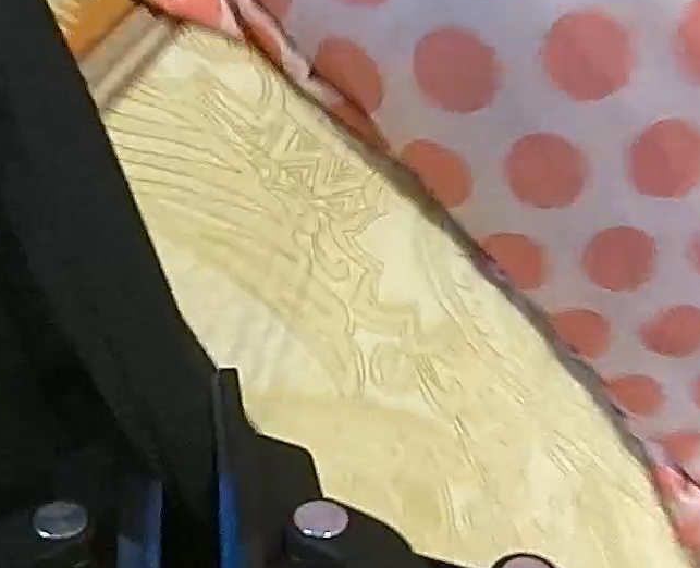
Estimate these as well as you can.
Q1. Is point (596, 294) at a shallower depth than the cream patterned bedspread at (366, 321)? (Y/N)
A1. N

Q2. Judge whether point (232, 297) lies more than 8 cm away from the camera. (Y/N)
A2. Y

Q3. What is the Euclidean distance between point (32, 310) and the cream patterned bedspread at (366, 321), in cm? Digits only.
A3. 9.0

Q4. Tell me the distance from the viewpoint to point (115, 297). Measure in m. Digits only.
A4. 0.120

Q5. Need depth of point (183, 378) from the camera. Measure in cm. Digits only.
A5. 12.0

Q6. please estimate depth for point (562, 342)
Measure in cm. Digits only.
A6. 24.4

